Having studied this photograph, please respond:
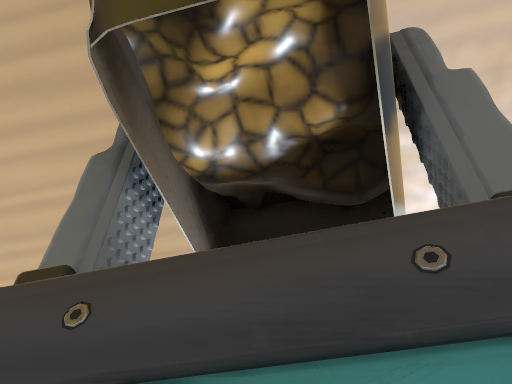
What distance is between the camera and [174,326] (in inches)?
2.44

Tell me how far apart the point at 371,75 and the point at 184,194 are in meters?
0.065

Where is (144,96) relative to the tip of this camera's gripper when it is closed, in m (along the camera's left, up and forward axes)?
(0.038, -0.005, -0.017)

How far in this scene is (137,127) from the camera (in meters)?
0.115

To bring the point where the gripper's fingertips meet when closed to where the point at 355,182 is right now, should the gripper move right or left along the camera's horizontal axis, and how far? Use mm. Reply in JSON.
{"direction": "right", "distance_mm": 30}

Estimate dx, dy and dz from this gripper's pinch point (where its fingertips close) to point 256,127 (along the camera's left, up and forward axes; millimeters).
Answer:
(6, -12, -2)

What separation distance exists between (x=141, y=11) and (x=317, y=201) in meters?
0.112

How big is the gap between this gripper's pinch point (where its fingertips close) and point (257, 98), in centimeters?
0.9

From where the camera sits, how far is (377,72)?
9.6cm

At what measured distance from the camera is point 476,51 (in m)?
0.195

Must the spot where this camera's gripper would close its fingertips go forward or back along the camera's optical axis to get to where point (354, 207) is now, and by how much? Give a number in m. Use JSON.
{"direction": "forward", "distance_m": 0.030}

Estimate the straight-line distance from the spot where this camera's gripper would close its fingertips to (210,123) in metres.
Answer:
0.023

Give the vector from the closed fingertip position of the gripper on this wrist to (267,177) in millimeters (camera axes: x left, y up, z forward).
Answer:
(2, -27, 17)

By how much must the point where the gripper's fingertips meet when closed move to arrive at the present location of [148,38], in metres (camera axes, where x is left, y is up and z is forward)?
(0.036, 0.011, -0.019)

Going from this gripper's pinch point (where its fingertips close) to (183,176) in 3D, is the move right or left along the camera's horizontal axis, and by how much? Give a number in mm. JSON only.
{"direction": "left", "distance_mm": 29}

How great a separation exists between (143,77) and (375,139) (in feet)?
0.257

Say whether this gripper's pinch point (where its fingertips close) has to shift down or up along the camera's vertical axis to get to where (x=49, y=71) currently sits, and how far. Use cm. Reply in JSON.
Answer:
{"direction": "up", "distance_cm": 2.1}

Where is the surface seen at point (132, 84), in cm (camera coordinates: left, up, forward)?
(3.3, 2.9, 12.3)

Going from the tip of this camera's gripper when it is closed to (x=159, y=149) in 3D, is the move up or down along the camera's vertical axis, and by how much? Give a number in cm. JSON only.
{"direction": "down", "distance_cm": 2.0}

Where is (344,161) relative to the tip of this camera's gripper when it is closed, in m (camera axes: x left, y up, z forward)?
(-0.025, -0.022, 0.014)
